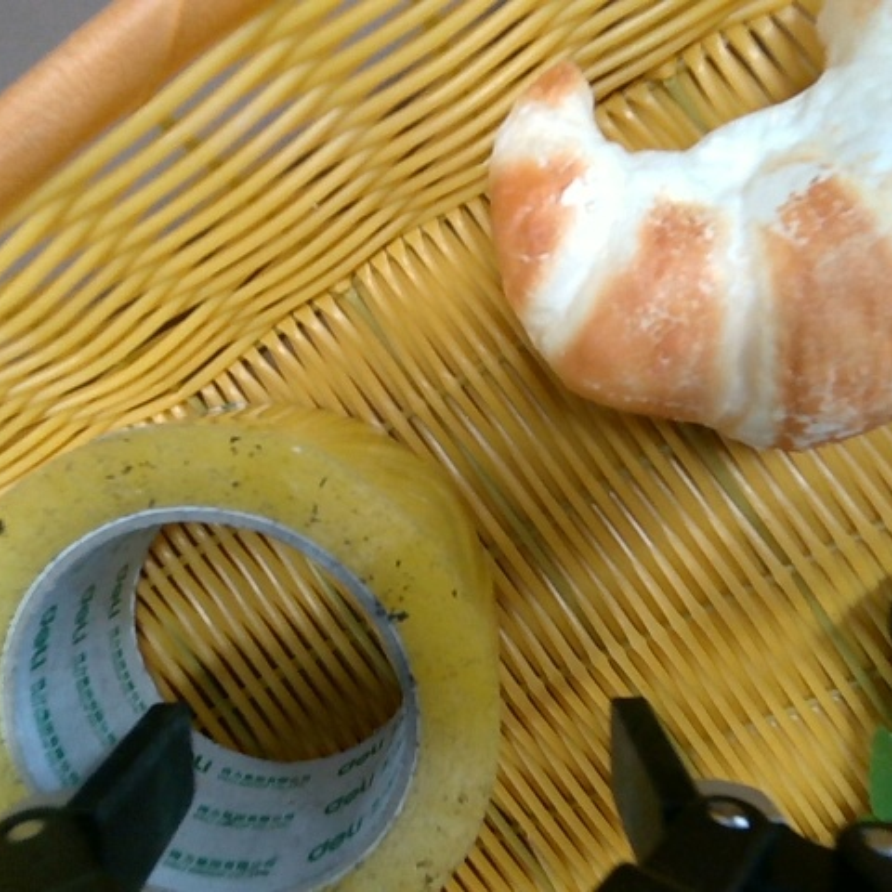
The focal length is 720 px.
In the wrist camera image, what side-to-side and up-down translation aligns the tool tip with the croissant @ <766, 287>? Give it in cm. 6.3 centimeters to the right, 9.1 centimeters up
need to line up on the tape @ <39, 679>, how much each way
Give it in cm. 7.3 centimeters to the left, 1.5 centimeters up
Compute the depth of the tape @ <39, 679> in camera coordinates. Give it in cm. Around 14.5 centimeters
